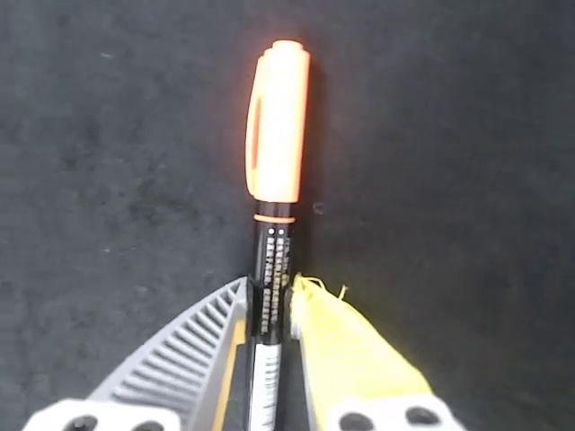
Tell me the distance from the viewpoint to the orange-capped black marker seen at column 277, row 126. about 5.0 inches
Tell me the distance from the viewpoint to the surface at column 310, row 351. about 3.9 inches
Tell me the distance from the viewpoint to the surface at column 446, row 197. about 5.3 inches
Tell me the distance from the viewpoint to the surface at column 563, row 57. about 4.9 inches
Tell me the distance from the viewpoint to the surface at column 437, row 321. about 5.6 inches
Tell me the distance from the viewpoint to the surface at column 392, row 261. about 5.5 inches
